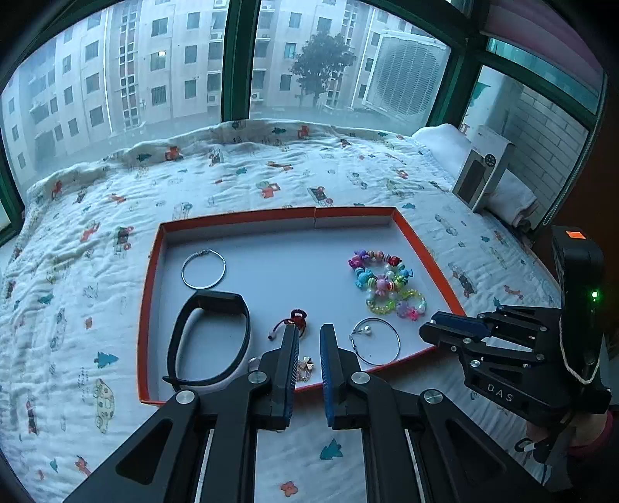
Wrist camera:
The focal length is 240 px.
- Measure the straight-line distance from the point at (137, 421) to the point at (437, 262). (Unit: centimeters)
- about 38.2 cm
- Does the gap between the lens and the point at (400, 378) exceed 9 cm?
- yes
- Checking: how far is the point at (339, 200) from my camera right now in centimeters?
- about 34.4 cm
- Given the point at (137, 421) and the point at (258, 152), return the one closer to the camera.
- the point at (137, 421)
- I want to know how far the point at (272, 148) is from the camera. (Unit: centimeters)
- about 41.2 cm
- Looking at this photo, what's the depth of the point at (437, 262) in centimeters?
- about 29.2 cm
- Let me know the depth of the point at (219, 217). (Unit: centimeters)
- about 24.8 cm
